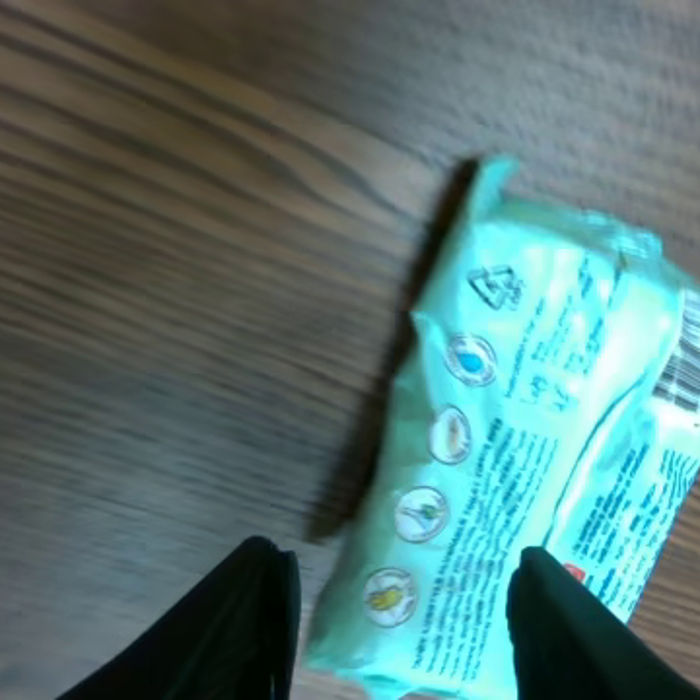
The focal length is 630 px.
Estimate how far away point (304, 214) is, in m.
0.143
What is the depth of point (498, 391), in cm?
13.5
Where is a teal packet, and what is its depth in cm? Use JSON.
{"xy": [574, 376], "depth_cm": 13.5}
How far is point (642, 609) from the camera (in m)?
0.187
